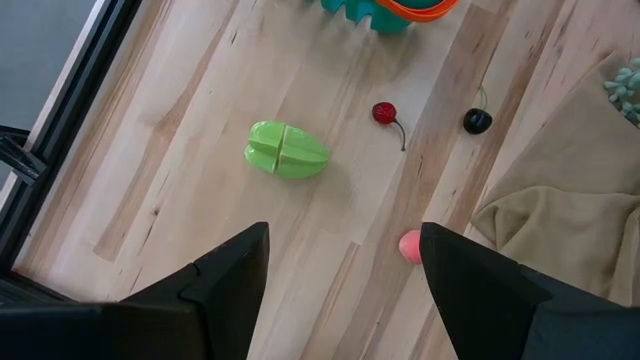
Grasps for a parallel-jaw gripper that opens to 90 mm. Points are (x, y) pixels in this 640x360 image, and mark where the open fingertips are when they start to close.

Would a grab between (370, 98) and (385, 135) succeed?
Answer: Yes

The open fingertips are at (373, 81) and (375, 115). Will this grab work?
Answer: No

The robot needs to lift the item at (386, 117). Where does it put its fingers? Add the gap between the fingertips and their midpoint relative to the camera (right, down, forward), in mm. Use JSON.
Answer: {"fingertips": [[364, 101], [401, 126]], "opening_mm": 45, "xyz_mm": [61, -69, 327]}

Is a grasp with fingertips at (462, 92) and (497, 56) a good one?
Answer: No

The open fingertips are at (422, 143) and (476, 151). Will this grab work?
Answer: No

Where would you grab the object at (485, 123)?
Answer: [[462, 102], [483, 143]]

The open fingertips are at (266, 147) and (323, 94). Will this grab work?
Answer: No

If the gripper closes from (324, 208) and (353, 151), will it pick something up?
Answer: No

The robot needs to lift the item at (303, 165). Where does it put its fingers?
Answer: [[278, 187], [302, 122]]

